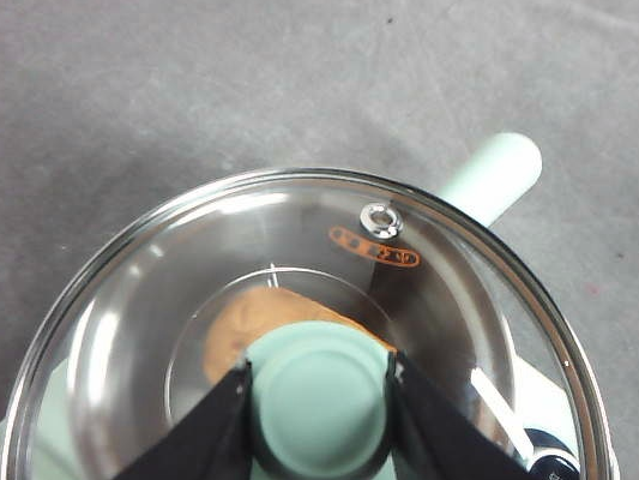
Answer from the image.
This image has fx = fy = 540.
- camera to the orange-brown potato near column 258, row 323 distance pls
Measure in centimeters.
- About 18.2 centimeters
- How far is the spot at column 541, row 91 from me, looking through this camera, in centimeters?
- About 43.3 centimeters
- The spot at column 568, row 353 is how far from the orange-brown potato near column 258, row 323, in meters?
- About 0.096 meters
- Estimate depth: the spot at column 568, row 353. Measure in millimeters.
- About 160 millimeters
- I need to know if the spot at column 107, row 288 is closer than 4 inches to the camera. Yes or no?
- No
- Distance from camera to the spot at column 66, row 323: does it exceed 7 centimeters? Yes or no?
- Yes
